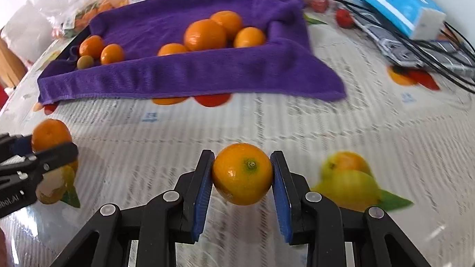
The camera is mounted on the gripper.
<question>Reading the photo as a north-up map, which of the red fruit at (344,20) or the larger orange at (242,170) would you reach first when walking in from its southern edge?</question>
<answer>The larger orange.</answer>
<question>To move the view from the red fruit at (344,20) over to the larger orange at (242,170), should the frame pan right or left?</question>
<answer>Left.</answer>
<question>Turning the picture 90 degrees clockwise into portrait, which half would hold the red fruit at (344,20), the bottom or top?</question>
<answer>Bottom.</answer>
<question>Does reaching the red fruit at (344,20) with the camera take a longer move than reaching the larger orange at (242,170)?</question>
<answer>Yes.</answer>
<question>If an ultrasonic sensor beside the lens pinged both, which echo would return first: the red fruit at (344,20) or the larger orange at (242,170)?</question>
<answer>The larger orange.</answer>
